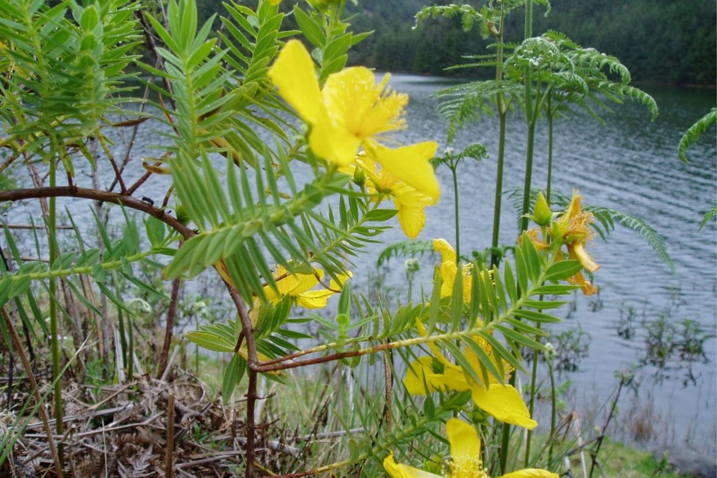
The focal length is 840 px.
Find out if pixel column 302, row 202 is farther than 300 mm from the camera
Yes.
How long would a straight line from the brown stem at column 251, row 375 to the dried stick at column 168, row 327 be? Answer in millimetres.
467 mm.
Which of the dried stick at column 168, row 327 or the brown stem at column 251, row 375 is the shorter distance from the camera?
The brown stem.
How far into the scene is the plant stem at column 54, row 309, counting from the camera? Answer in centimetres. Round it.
74 cm.
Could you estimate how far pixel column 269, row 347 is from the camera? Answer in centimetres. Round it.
60 cm.
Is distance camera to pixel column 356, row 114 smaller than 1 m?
Yes.
